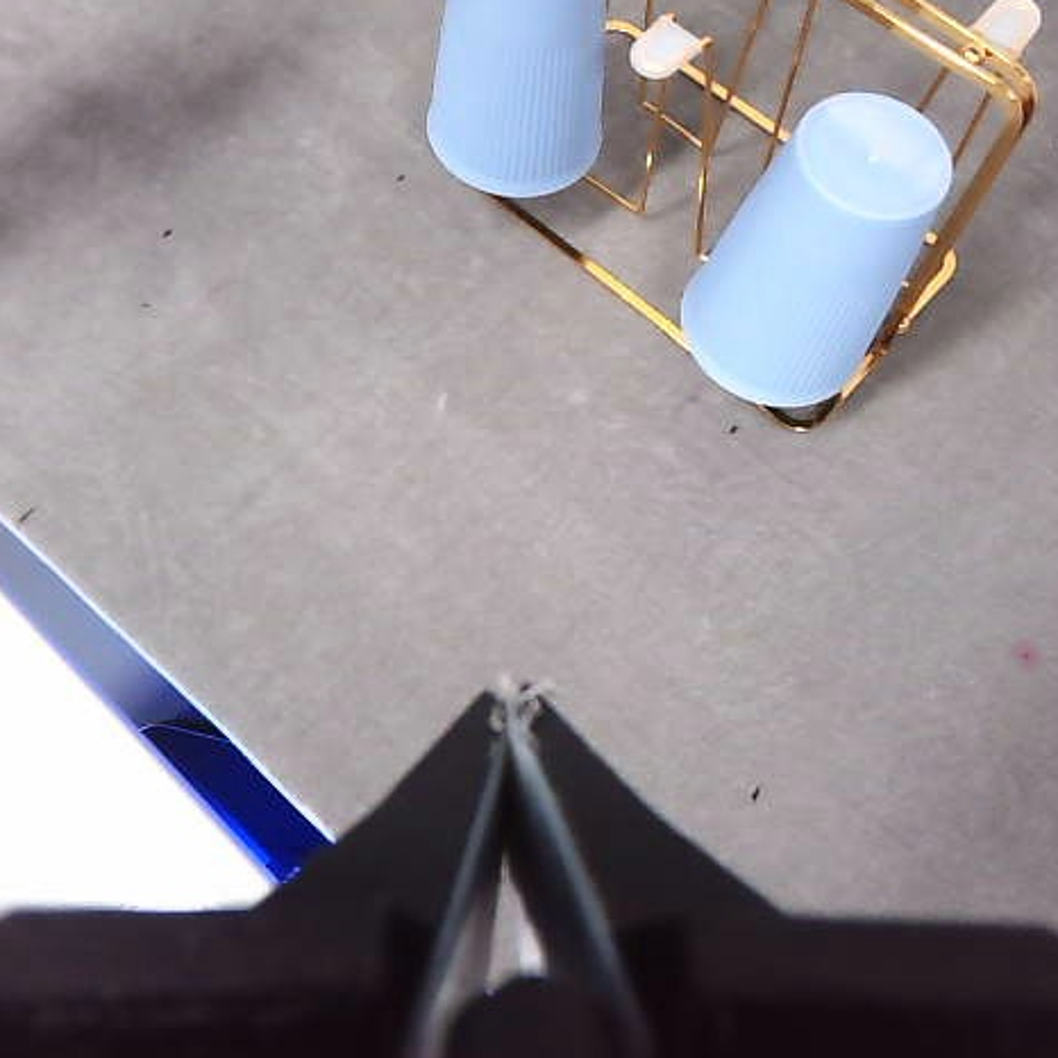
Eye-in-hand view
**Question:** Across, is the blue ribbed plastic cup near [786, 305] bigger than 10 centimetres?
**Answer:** no

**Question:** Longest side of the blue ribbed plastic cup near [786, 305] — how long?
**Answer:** roughly 12.4 centimetres

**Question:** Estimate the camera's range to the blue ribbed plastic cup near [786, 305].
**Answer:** roughly 38.5 centimetres

